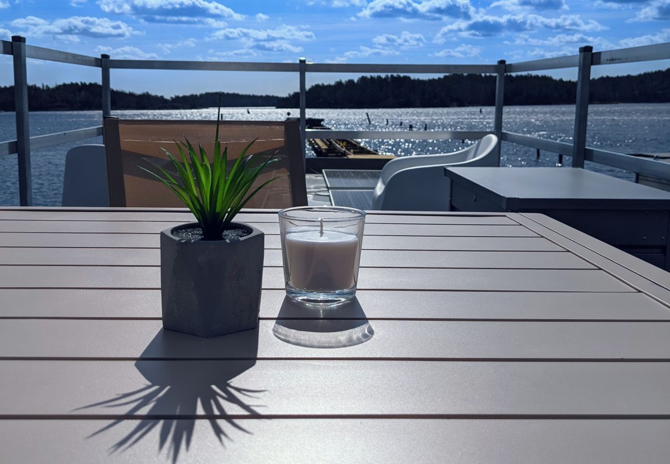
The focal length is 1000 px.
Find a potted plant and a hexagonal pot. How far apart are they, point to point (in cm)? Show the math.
Potted plant: at (211, 244), depth ≈ 83.9 cm
Hexagonal pot: at (210, 281), depth ≈ 84.3 cm
Difference across the image ≈ 3.2 cm
Depth difference = 84.3 − 83.9 = 0.4 cm
Distance = √(difference across the image² + depth difference²) = √(3.2² + 0.4²) = 3.2 cm
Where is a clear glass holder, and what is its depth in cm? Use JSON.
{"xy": [321, 252], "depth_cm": 90.7}
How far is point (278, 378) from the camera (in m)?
0.790
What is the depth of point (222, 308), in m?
0.846
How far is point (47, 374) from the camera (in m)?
0.789
